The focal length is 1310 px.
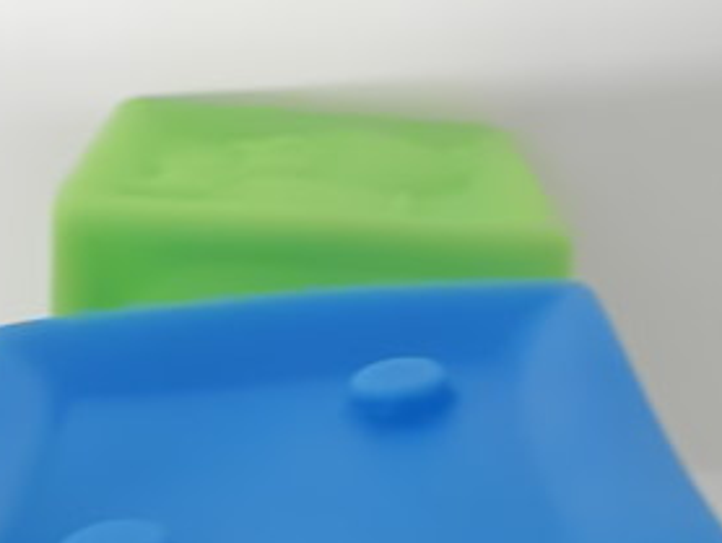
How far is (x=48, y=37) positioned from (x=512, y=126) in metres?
0.06

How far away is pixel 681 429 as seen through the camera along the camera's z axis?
0.641ft

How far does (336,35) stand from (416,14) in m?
0.01

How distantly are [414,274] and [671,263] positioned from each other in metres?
0.07

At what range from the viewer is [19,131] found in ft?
0.59

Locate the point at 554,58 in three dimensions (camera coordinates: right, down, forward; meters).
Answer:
(0.026, -0.029, 0.178)

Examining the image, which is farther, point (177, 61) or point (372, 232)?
point (177, 61)

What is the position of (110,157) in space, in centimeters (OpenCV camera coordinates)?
(-2.9, -1.3, 15.1)

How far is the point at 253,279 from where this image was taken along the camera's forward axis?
5.20 inches

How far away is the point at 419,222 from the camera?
133 mm

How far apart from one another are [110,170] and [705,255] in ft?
0.29

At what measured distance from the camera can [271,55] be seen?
177 mm

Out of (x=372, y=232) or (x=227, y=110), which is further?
(x=227, y=110)

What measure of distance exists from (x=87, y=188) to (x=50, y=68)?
1.85 inches

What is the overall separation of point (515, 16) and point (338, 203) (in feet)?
0.17

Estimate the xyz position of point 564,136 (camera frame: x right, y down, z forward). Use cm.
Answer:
(2.8, -1.9, 18.2)

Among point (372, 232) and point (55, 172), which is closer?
point (372, 232)

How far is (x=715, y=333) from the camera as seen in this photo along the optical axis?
0.19 metres

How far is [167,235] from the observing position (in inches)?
5.16

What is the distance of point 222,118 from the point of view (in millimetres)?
172

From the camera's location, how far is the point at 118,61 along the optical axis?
176 mm
